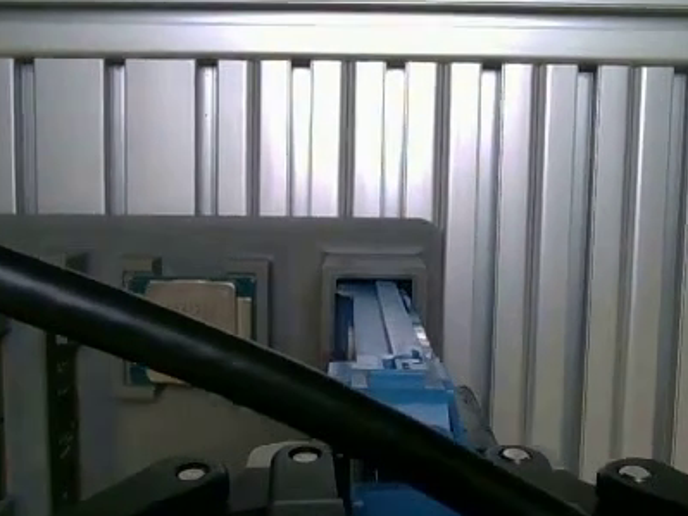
Input: What depth would a depth sensor at the camera report for the spot at column 149, row 52 in cm?
Output: 28.5
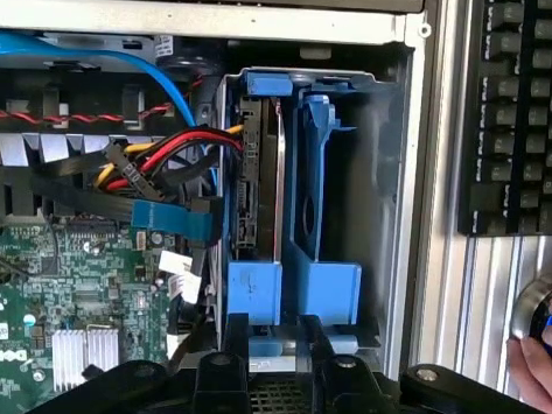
Input: What depth would a depth sensor at the camera report for the computer case at column 217, row 19 in cm?
Output: 15.4
